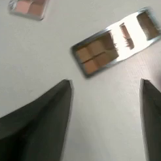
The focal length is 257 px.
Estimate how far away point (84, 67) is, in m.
0.36
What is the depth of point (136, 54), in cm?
37.5
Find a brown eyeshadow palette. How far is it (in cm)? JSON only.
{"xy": [115, 42], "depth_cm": 37.6}
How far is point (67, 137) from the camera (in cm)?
34.9
